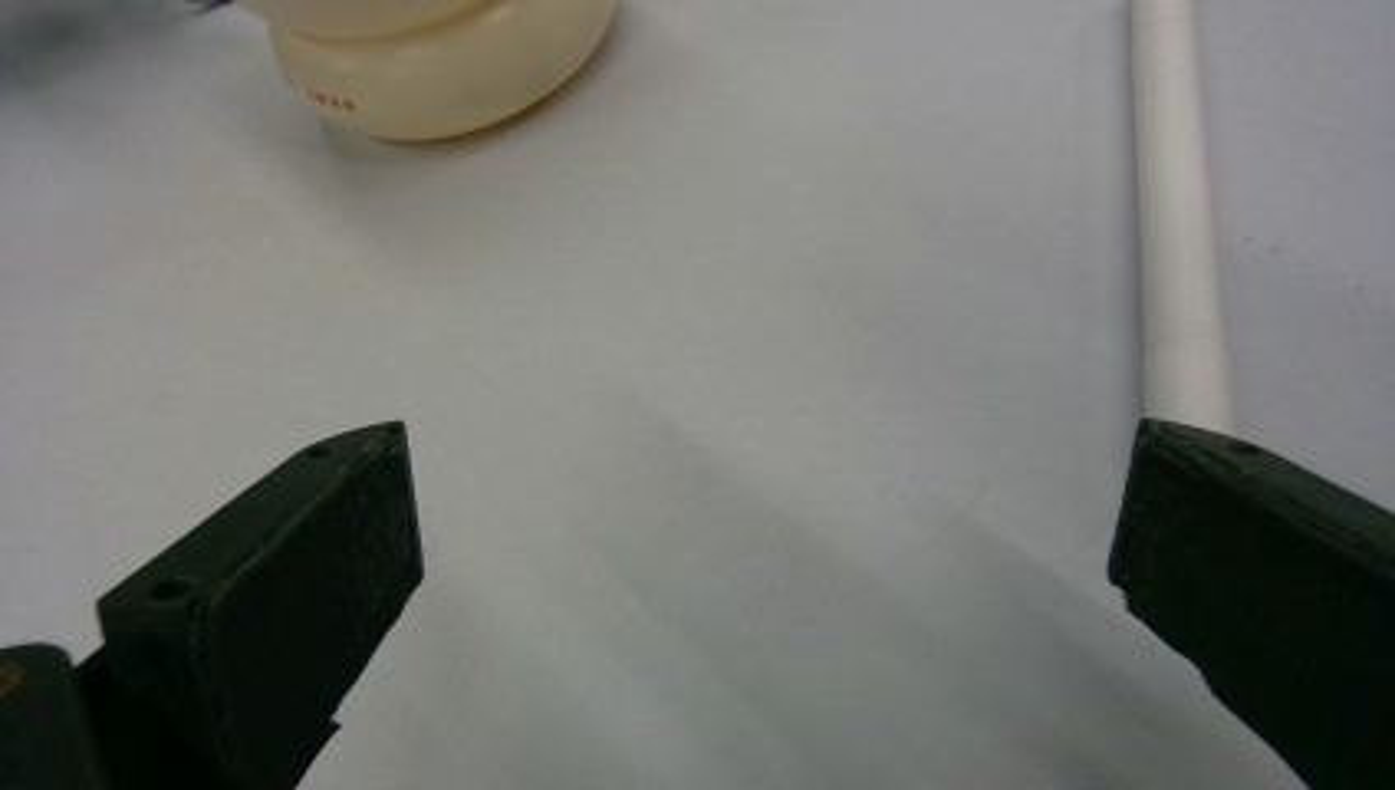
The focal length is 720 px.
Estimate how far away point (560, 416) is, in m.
0.15
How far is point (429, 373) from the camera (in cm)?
16.2
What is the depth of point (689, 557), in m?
0.13
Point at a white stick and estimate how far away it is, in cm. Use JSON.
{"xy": [1172, 215], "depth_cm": 14.3}
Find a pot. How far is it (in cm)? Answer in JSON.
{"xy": [439, 67], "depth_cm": 17.9}
